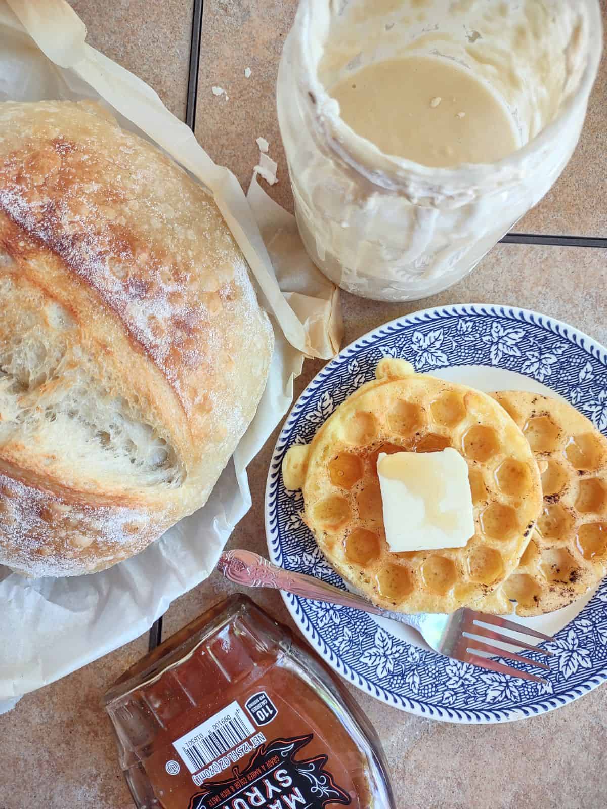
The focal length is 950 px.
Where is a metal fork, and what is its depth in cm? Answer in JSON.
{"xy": [428, 625], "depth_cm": 44.6}
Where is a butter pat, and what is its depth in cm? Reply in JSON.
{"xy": [426, 500], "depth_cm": 40.9}
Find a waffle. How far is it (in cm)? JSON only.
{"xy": [360, 495], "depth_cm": 43.2}
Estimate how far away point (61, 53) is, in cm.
40.8
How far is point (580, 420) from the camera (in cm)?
43.8
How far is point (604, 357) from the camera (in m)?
0.444
